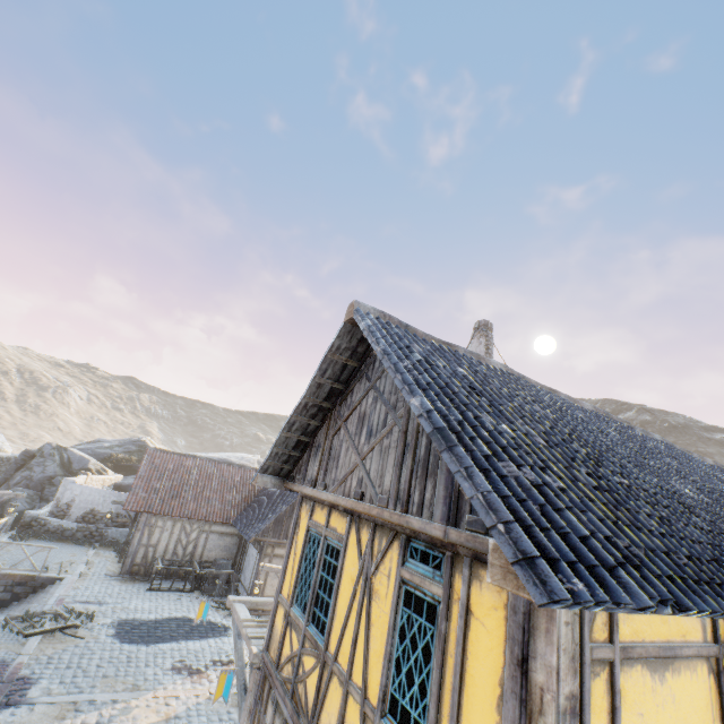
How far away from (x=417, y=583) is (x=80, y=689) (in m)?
11.3

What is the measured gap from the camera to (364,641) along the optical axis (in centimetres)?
434

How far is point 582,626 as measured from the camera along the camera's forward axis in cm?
275

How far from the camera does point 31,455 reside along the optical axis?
3048cm

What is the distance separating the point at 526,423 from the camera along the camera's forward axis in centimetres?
452

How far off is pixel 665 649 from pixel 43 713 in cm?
1254

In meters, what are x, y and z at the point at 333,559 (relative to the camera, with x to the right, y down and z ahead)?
(-0.45, 3.08, 5.64)

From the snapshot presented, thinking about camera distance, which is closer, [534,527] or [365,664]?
[534,527]

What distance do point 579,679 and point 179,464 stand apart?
75.1 feet

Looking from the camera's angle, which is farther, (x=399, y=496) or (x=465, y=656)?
(x=399, y=496)

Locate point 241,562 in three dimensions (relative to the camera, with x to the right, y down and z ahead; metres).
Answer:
(-6.34, 10.57, 19.05)

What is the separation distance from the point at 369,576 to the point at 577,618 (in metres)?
2.58

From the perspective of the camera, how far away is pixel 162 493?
19.5 metres

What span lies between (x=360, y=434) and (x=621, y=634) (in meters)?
3.60

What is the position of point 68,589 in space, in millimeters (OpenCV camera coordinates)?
(-11949, 9278, 14734)

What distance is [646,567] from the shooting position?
261 cm

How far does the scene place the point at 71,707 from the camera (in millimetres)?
8664

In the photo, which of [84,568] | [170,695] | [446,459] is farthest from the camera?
[84,568]

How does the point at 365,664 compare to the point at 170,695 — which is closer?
the point at 365,664

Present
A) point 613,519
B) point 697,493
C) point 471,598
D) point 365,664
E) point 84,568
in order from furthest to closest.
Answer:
point 84,568
point 697,493
point 365,664
point 471,598
point 613,519

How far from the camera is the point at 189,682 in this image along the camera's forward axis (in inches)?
414

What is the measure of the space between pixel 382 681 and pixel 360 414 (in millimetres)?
3254

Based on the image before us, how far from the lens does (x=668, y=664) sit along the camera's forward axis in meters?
3.19
